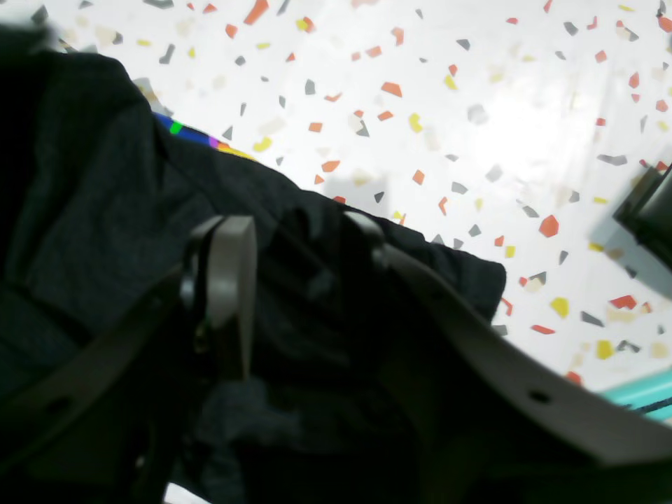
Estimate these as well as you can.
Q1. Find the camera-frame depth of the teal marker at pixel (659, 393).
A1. Roughly 27.2 centimeters from the viewpoint.

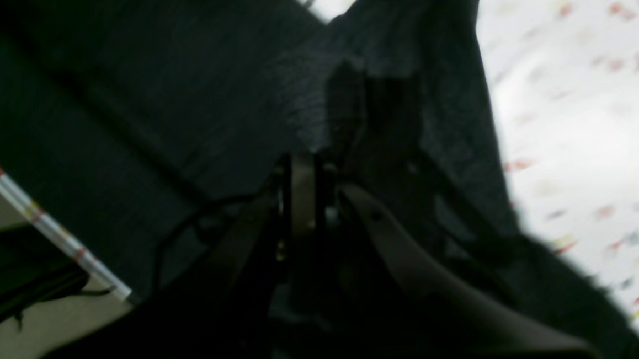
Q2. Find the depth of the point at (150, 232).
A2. Roughly 18.0 centimeters from the viewpoint.

